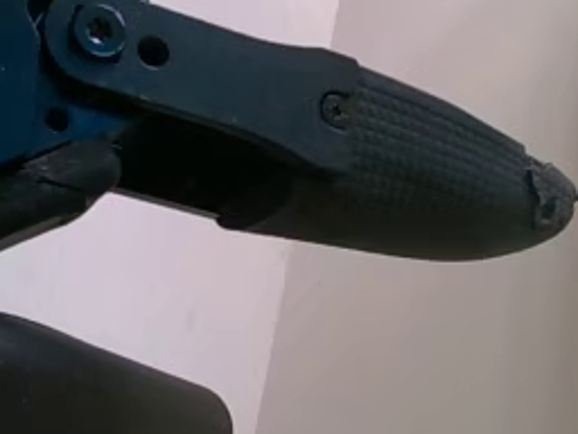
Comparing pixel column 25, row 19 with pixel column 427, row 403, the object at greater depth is pixel column 427, row 403.
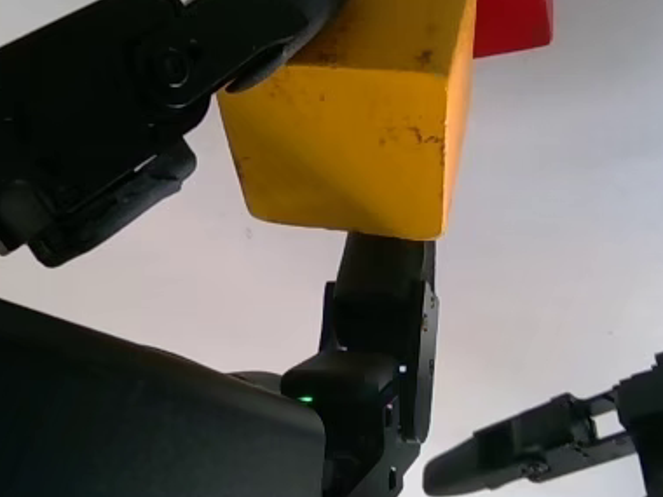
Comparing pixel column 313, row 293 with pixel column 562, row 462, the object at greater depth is pixel column 313, row 293.
